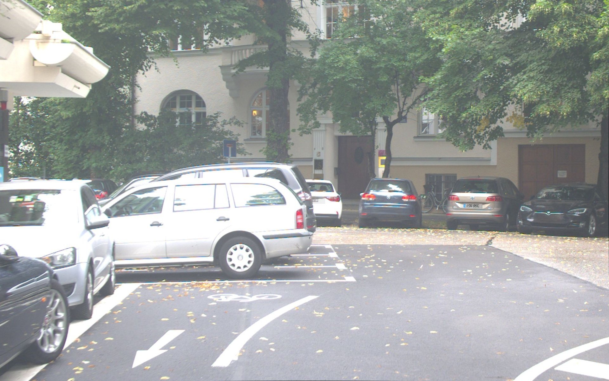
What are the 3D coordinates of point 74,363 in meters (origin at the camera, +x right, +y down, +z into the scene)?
(-1.81, 1.39, 8.61)

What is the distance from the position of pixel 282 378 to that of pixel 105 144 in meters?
33.5

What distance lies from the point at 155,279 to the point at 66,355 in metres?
7.21

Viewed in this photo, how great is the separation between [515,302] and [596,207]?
16.0 m

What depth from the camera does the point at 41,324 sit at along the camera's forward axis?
7739mm

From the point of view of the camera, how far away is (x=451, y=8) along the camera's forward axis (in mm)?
30607

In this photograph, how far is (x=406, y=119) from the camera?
114 feet

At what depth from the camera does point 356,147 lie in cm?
4364

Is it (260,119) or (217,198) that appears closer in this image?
(217,198)

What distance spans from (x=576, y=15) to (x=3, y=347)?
21.9 meters

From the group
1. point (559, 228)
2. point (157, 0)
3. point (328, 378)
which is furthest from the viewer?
point (157, 0)

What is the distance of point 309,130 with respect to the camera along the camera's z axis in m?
43.8

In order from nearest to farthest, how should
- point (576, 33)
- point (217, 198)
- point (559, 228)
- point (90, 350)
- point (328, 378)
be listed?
point (328, 378) → point (90, 350) → point (217, 198) → point (576, 33) → point (559, 228)

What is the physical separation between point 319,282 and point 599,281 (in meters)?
4.01

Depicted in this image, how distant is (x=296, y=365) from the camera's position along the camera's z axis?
329 inches

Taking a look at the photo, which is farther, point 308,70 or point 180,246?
point 308,70

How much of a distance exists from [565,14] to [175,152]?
16555mm

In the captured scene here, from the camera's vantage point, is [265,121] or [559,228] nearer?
[559,228]

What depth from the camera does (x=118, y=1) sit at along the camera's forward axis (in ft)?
102

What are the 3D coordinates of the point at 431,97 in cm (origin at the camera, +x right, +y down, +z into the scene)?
(408, -280, 3438)

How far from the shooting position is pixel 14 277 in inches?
287

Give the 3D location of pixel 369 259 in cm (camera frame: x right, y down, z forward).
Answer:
(116, 126, 1880)

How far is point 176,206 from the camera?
51.1 feet
